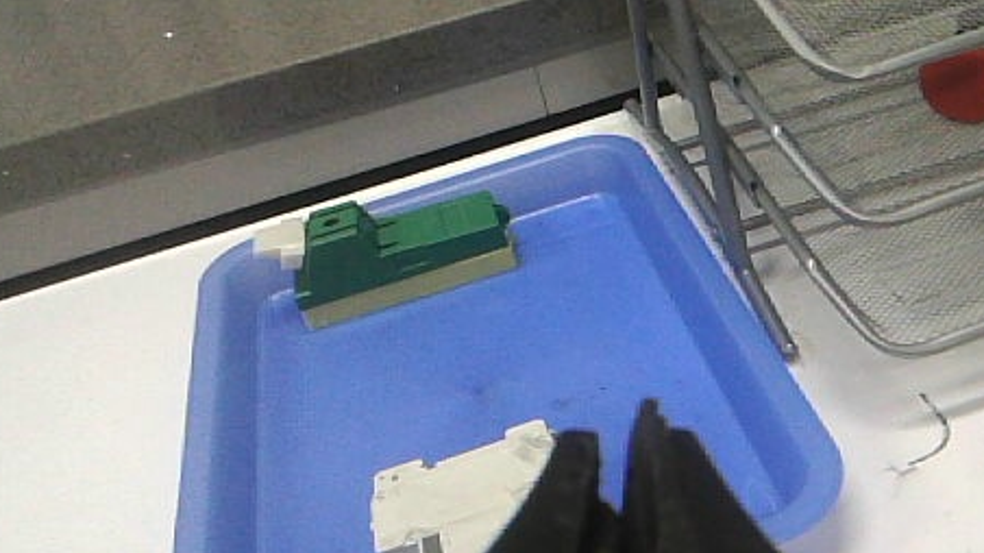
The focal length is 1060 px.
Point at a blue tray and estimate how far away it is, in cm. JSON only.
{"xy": [617, 312], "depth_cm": 54.4}
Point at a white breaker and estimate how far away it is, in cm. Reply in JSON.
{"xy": [438, 512], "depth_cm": 41.0}
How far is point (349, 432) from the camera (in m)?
0.508
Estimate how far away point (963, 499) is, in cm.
41.4
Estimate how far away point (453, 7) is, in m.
0.672
